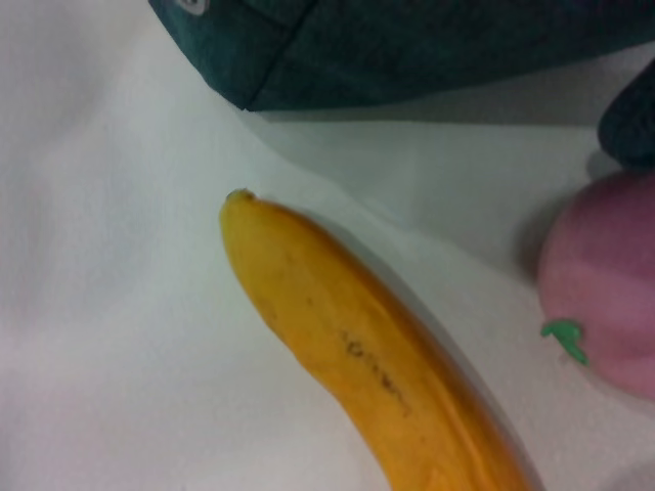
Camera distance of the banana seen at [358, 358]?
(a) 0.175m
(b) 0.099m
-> (a)
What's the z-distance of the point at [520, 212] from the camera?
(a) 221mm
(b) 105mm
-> (a)
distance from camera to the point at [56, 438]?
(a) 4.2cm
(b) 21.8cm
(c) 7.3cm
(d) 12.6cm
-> (b)
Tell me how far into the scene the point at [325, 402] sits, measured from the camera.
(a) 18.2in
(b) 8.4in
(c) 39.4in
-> (b)
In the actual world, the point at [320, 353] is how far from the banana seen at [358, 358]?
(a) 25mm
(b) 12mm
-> (b)
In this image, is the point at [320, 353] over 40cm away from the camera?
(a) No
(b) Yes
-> (a)
